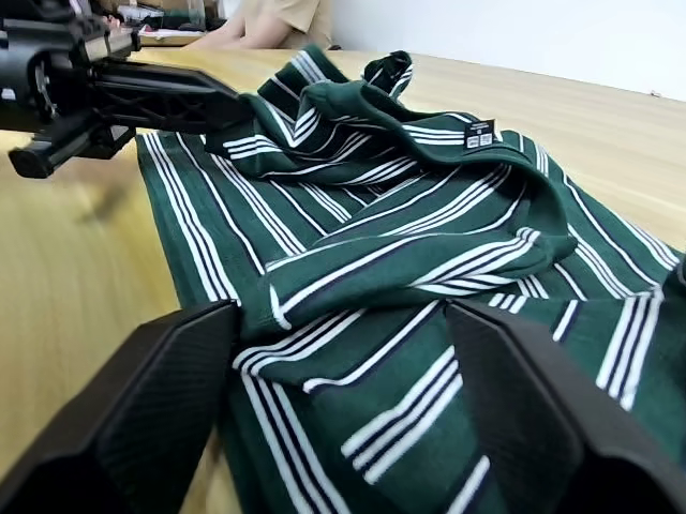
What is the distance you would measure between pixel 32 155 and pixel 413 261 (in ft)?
0.536

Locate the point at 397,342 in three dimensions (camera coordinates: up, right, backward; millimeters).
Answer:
(-21, 18, -106)

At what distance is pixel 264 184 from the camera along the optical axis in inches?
7.58

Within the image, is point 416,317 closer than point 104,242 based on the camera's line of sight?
Yes

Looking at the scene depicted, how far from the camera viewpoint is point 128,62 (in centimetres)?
17.3

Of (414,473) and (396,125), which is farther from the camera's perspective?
(396,125)

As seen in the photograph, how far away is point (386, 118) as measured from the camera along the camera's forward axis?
17.0cm

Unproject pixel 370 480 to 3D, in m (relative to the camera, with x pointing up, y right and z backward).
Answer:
(-0.048, 0.007, -0.078)

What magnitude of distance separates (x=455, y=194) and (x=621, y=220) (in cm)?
9.1

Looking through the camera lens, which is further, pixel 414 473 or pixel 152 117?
pixel 152 117

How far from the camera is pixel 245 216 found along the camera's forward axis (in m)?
0.164

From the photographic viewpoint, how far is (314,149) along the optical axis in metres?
0.191

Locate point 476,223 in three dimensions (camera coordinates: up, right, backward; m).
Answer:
(0.026, 0.063, -0.154)

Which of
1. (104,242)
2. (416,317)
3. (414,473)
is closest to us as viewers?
(414,473)

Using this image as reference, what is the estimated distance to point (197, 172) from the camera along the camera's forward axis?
0.654 feet

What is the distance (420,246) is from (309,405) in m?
0.066

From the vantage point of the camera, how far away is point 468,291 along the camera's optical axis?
0.401 ft

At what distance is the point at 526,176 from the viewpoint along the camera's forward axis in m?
0.164

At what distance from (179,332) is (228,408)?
0.032 metres

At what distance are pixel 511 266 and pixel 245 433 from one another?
109 mm

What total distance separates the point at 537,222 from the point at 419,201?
0.184 ft

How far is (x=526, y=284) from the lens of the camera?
133 millimetres

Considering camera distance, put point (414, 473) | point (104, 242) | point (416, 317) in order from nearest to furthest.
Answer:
point (414, 473) → point (416, 317) → point (104, 242)
